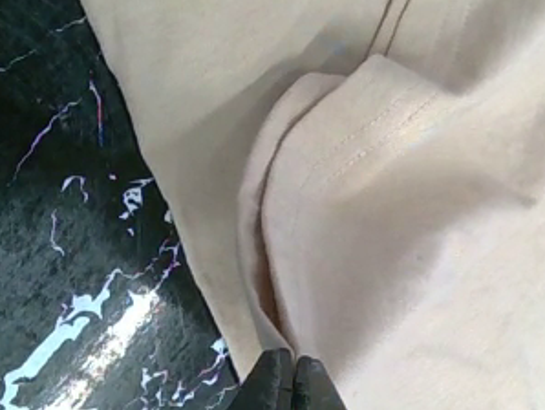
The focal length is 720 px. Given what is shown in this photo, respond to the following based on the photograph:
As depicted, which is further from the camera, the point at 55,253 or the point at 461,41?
the point at 461,41

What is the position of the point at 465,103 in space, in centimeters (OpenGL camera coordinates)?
(6.7, 3.5, -25.1)

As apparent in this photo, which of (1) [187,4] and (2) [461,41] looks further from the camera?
(2) [461,41]

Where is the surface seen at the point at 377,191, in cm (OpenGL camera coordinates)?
(3.6, 0.4, -24.4)

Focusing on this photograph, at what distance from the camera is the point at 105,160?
0.198 m

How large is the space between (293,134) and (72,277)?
0.077 metres

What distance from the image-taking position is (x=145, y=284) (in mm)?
217

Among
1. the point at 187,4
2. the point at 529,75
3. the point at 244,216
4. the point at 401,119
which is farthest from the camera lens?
the point at 529,75

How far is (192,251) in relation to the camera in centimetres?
22.1

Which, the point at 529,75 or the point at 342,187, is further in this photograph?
the point at 529,75

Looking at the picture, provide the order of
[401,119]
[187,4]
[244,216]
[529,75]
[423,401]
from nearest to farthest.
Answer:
[187,4] → [244,216] → [401,119] → [529,75] → [423,401]

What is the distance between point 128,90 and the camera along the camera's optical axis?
196mm

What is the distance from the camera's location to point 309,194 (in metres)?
0.228

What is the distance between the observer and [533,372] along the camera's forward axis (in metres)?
0.346

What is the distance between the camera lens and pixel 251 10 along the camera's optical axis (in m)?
0.204

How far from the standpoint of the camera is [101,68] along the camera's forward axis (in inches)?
7.49

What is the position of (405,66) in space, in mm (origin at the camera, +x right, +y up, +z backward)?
(44, 45, -238)

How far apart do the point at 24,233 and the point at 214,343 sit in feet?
0.251

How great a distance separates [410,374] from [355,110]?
121mm

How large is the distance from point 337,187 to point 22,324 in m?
0.105

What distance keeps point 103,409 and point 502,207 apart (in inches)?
6.60

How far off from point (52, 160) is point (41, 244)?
2.3 cm

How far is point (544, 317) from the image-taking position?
33.7cm
